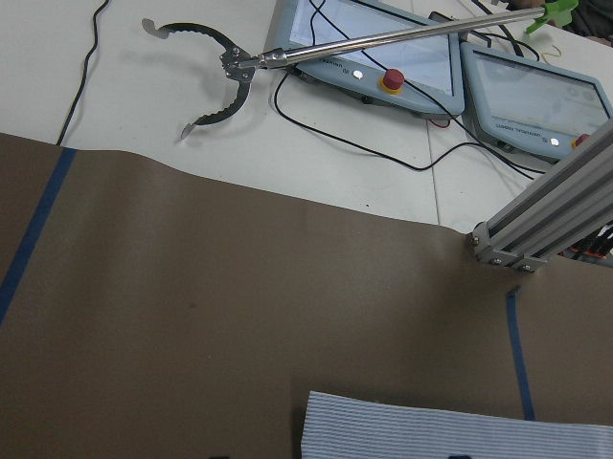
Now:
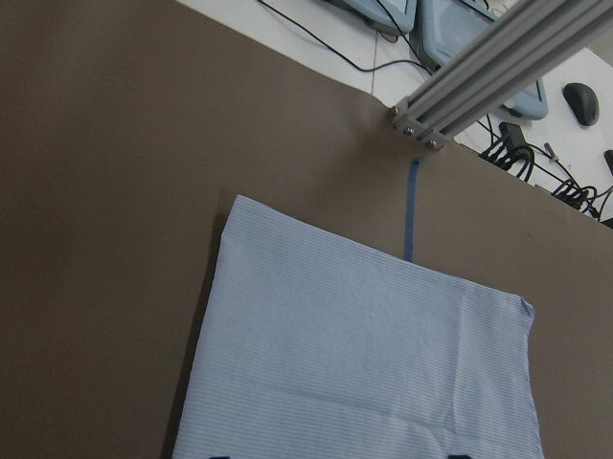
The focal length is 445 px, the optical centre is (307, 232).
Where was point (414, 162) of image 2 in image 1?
[509, 296]
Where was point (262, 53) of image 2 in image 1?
[319, 213]
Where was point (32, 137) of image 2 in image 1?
[97, 400]
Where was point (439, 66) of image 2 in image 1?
[501, 142]
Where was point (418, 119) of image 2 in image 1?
[504, 249]
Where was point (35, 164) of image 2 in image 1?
[104, 434]
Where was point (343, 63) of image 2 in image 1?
[398, 167]
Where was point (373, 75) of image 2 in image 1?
[432, 171]
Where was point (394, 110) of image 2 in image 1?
[472, 239]
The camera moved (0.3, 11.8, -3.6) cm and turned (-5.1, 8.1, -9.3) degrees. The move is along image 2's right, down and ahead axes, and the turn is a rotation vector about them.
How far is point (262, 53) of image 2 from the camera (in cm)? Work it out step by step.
Match in image 1: (319, 213)
Lens distortion: small
Without the rotation = (319, 213) rotated by (5.1, -8.1, 9.3) degrees = (262, 170)
Parallax in y = 170 − 53 = 117 px
Pixels from centre = 170 − 232 = -62 px
Depth = (focal length × move down − pixels from centre × move ahead) / parallax = (445 × 11.8 − (-62) × (-3.6)) / 117 = (5251 − 223.2) / 117 = 5027.8 / 117 = 43.0 cm
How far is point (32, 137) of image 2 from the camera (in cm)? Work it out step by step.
Match in image 1: (97, 400)
Lens distortion: small
Without the rotation = (97, 400) rotated by (5.1, -8.1, 9.3) degrees = (-2, 325)
Parallax in y = 325 − 137 = 188 px
Pixels from centre = 325 − 232 = 93 px
Depth = (focal length × move down − pixels from centre × move ahead) / parallax = (445 × 11.8 − 93 × (-3.6)) / 188 = (5251 − (-334.8)) / 188 = 5585.8 / 188 = 29.7 cm
